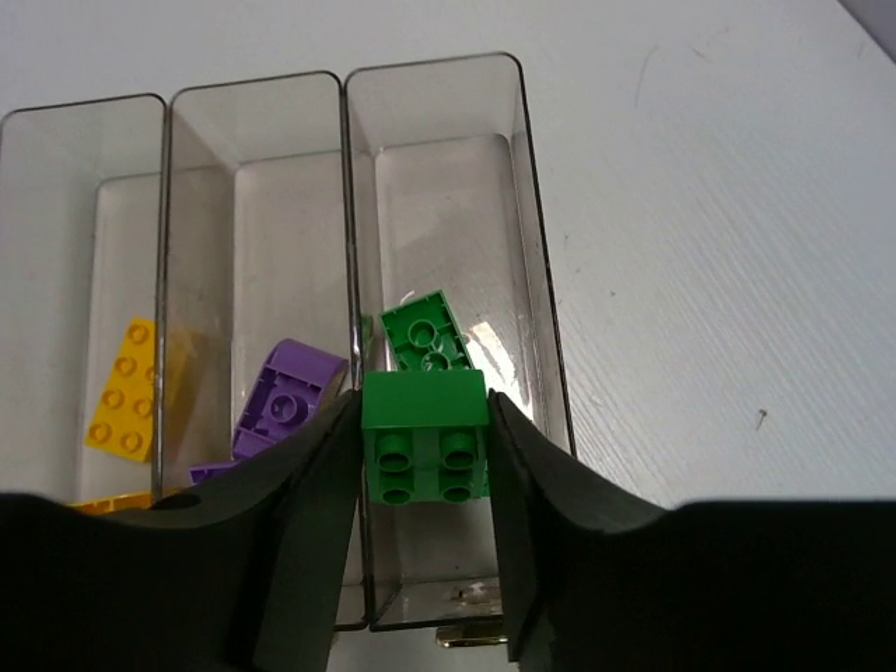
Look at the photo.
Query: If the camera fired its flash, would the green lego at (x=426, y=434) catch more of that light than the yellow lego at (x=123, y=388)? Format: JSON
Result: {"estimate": "yes"}
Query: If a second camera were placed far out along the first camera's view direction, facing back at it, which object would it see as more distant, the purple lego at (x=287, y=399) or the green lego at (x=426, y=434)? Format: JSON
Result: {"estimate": "the green lego"}
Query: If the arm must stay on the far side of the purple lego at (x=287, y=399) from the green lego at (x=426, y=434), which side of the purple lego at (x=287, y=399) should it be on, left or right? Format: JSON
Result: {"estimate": "left"}
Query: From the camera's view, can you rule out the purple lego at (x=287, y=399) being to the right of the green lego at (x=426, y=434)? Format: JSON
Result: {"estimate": "yes"}
